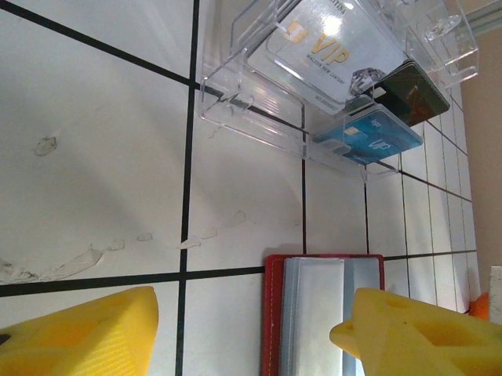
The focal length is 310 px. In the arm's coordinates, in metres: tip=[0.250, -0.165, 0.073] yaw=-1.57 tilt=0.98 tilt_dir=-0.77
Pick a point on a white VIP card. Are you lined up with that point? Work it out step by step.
White VIP card: pixel (314, 47)
Spot straight below the gripper: (150, 284)
Gap right in the image ≈ 0.056 m
Gap up in the image ≈ 0.118 m
Image right, in the arm's axes = (cos(yaw), sin(yaw)) = (cos(-1.57), sin(-1.57)) = (0.001, -1.000)
Image up, in the arm's axes = (-sin(yaw), cos(yaw)) = (1.000, 0.001)
Move = gap right * image right + gap up * image up = 0.056 * (0.001, -1.000) + 0.118 * (1.000, 0.001) = (0.118, -0.056) m
Goal = tip + move = (0.250, -0.165) + (0.118, -0.056) = (0.368, -0.221) m
Length of the move = sqrt(0.118^2 + (-0.056)^2) = 0.131 m
Lined up (within 0.02 m)? 0.131 >= 0.02, so no
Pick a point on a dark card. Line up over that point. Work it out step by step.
Dark card: pixel (413, 89)
Spot straight below the gripper: (150, 284)
Gap right in the image ≈ 0.150 m
Gap up in the image ≈ 0.123 m
Image right, in the arm's axes = (cos(yaw), sin(yaw)) = (cos(-1.57), sin(-1.57)) = (0.001, -1.000)
Image up, in the arm's axes = (-sin(yaw), cos(yaw)) = (1.000, 0.001)
Move = gap right * image right + gap up * image up = 0.150 * (0.001, -1.000) + 0.123 * (1.000, 0.001) = (0.123, -0.150) m
Goal = tip + move = (0.250, -0.165) + (0.123, -0.150) = (0.373, -0.315) m
Length of the move = sqrt(0.123^2 + (-0.150)^2) = 0.194 m
Lined up to begin with (within 0.02 m)? 0.194 >= 0.02, so no
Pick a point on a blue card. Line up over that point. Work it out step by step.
Blue card: pixel (376, 135)
Spot straight below the gripper: (150, 284)
Gap right in the image ≈ 0.156 m
Gap up in the image ≈ 0.099 m
Image right, in the arm's axes = (cos(yaw), sin(yaw)) = (cos(-1.57), sin(-1.57)) = (0.001, -1.000)
Image up, in the arm's axes = (-sin(yaw), cos(yaw)) = (1.000, 0.001)
Move = gap right * image right + gap up * image up = 0.156 * (0.001, -1.000) + 0.099 * (1.000, 0.001) = (0.099, -0.156) m
Goal = tip + move = (0.250, -0.165) + (0.099, -0.156) = (0.349, -0.321) m
Length of the move = sqrt(0.099^2 + (-0.156)^2) = 0.185 m
Lined up to begin with (within 0.02 m)? 0.185 >= 0.02, so no
